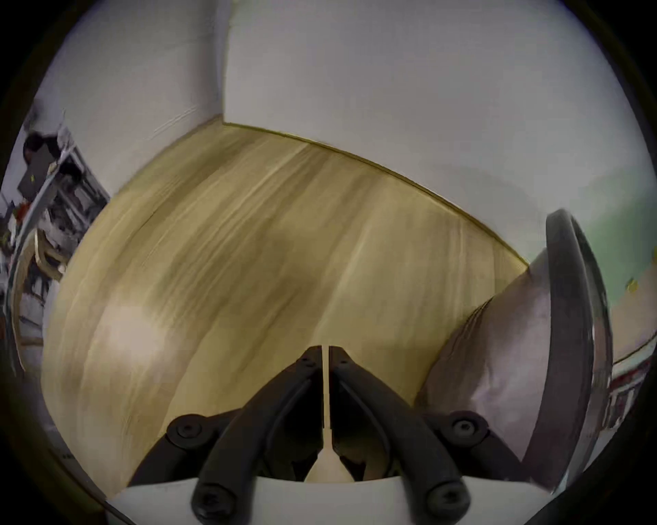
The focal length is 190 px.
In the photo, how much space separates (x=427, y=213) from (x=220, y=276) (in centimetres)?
26.7

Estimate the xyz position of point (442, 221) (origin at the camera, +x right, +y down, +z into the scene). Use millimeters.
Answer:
(162, -59, 243)

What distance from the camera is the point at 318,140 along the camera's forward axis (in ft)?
0.871

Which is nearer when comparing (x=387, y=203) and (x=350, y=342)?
(x=350, y=342)

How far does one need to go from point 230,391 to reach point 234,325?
58 mm

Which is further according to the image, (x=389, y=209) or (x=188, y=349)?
(x=389, y=209)

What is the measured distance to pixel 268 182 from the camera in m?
0.227

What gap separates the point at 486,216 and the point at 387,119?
21.6 cm

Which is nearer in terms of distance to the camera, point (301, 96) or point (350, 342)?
point (350, 342)

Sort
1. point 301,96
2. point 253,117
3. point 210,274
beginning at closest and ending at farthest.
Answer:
point 210,274
point 301,96
point 253,117

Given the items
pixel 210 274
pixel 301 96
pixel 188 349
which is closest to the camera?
pixel 188 349

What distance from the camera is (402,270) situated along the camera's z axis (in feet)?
0.646

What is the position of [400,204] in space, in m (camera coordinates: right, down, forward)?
(0.097, -0.079, 0.242)

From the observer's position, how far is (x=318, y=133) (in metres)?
0.256

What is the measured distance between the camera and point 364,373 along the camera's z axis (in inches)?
2.98

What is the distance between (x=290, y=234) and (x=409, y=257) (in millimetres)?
132

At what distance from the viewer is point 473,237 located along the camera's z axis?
0.243 metres

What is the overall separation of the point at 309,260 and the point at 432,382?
167mm

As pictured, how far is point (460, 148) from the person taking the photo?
7.54 inches

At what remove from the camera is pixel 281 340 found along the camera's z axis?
0.494 feet

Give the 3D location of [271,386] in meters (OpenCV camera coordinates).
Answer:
(-0.024, 0.051, 0.069)

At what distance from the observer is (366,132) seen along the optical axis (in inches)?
9.10

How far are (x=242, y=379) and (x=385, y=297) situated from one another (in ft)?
0.486
